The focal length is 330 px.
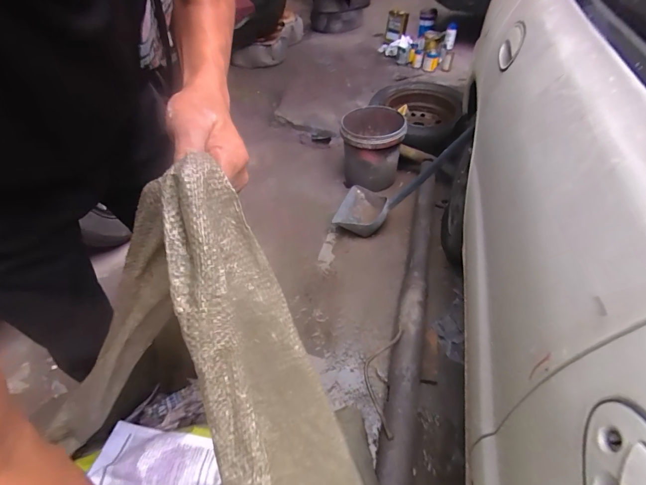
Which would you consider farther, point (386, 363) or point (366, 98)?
point (366, 98)

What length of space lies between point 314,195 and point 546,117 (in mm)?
1570

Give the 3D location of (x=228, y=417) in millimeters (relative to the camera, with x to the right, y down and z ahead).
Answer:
(-64, 119, 224)

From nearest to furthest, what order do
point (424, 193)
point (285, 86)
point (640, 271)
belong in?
point (640, 271)
point (424, 193)
point (285, 86)

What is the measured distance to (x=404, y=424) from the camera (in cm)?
83.9

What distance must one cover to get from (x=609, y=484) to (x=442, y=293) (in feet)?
3.395

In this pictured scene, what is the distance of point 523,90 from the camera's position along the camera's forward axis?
23.91 inches

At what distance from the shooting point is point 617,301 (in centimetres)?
25.7

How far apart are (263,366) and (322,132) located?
1915 millimetres

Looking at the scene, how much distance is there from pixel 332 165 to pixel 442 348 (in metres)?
1.273

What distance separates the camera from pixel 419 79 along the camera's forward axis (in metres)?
2.319

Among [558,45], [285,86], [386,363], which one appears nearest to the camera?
[558,45]

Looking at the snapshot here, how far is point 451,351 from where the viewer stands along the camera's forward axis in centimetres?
104.5

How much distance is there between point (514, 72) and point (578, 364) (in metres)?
0.628

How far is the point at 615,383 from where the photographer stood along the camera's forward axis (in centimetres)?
23.4

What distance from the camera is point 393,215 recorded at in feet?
4.660

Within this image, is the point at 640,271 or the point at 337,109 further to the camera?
the point at 337,109

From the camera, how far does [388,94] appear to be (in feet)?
6.115

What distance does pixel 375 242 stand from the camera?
137.0 centimetres

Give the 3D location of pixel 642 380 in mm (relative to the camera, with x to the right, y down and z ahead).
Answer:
(215, 93, 220)

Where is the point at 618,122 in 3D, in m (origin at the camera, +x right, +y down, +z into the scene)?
(0.312, -0.127, 0.347)

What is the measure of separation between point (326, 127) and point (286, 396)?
1.925m

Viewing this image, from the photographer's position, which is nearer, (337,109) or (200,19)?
(200,19)
